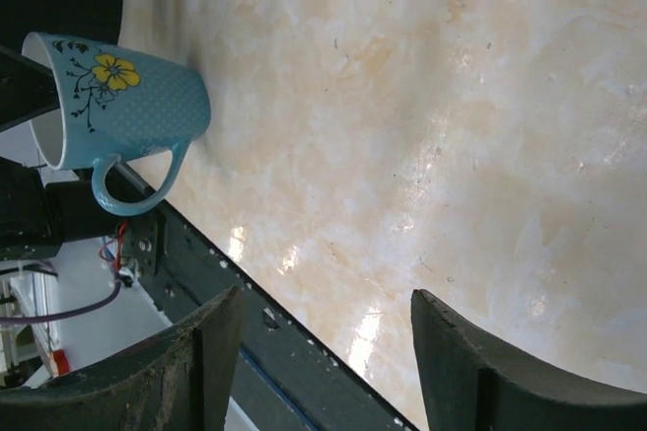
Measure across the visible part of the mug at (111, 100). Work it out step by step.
Real span ≈ 8.6 cm
Opposite edges: (91, 178), (125, 49)
Span in pixels = √((125 - 91)² + (178 - 49)²) = 133 px
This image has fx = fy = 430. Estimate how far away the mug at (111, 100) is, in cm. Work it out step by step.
Distance = focal length · real span / span in pixels = 430 · 8.6 / 133 = 27.8 cm
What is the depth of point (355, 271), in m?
0.25
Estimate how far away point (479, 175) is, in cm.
18.9
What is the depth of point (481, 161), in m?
0.19
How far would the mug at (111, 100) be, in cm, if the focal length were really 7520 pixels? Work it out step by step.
Distance = focal length · real span / span in pixels = 7520 · 8.6 / 133 = 486.3 cm
